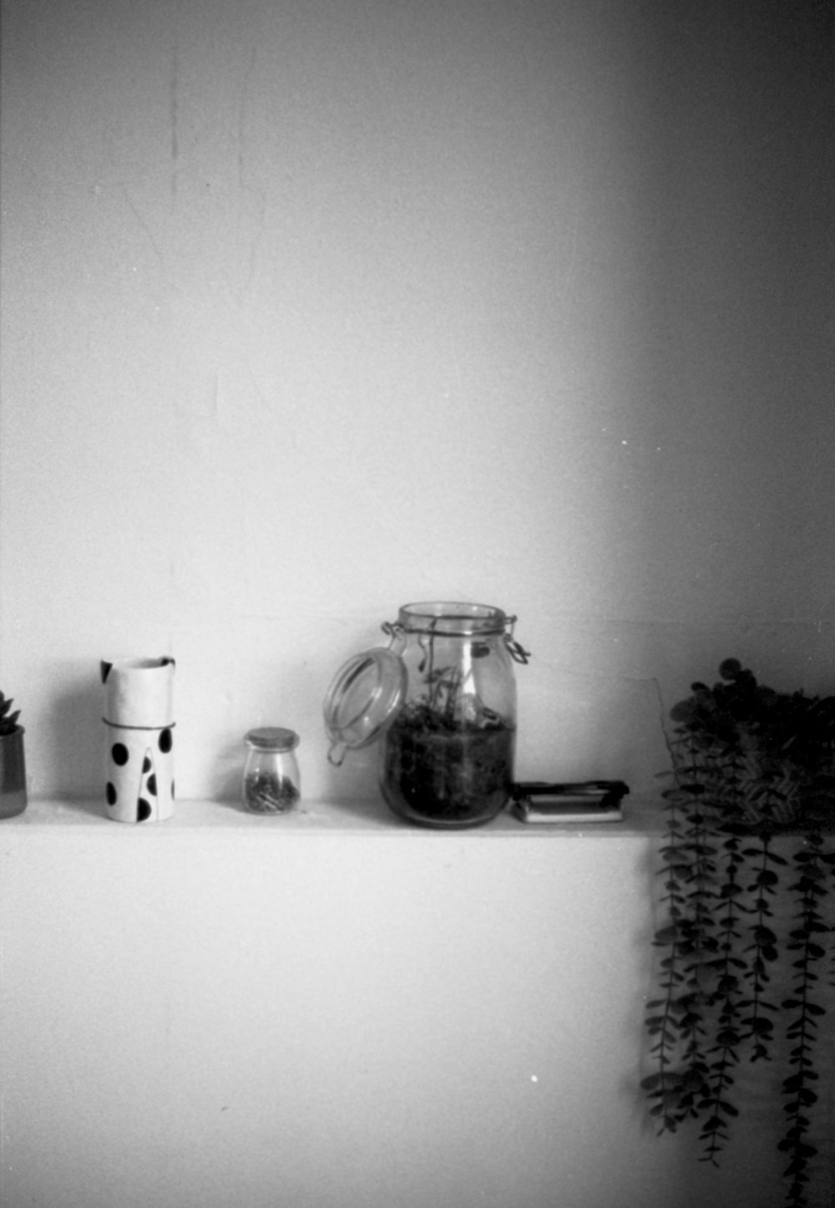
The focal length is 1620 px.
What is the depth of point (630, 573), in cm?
143.0
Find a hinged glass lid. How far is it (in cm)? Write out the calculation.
Pixel: (363, 699)
Edges: (330, 760), (391, 650)
Apparent span = sqrt((391 - 330)^2 + (760 - 650)^2) = 126 px
Physical span ≈ 10.7 cm
Depth = focal length * physical span / apparent span = 1620 * 10.7 / 126 = 137.6 cm
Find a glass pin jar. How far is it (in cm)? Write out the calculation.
Pixel: (436, 712)
Edges: (436, 603), (436, 825)
Apparent span = 825 - 603 = 222 px
Physical span ≈ 18.8 cm
Depth = focal length * physical span / apparent span = 1620 * 18.8 / 222 = 137.2 cm
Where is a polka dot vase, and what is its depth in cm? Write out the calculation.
Pixel: (139, 738)
Edges: (138, 658), (139, 822)
Apparent span = sqrt((139 - 138)^2 + (822 - 658)^2) = 164 px
Physical span ≈ 13.8 cm
Depth = focal length * physical span / apparent span = 1620 * 13.8 / 164 = 136.3 cm
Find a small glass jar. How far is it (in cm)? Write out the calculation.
Pixel: (271, 771)
Edges: (270, 813), (271, 726)
Apparent span = sqrt((271 - 270)^2 + (813 - 726)^2) = 87 px
Physical span ≈ 7.5 cm
Depth = focal length * physical span / apparent span = 1620 * 7.5 / 87 = 139.7 cm
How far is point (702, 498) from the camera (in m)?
1.424
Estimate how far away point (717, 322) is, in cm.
140.3
